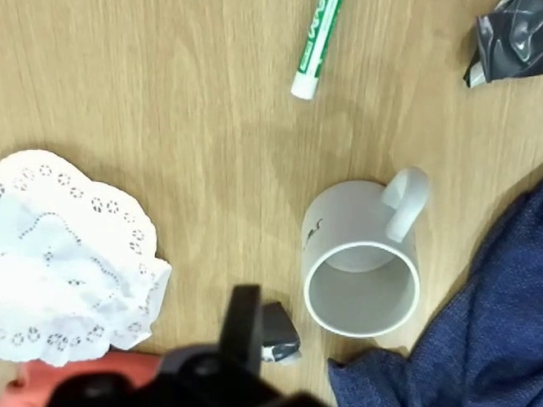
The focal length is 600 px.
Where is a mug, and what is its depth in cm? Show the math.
Location: (359, 274)
Opposite edges: (353, 337), (368, 181)
Apparent size = √((368 − 353)² + (337 − 181)²) = 157 px
Actual size ≈ 13.1 cm
Depth = focal length × actual size ÷ apparent size = 600 × 13.1 ÷ 157 = 50.1 cm
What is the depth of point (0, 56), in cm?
47.7
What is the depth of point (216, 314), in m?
0.591
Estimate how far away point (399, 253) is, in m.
0.445
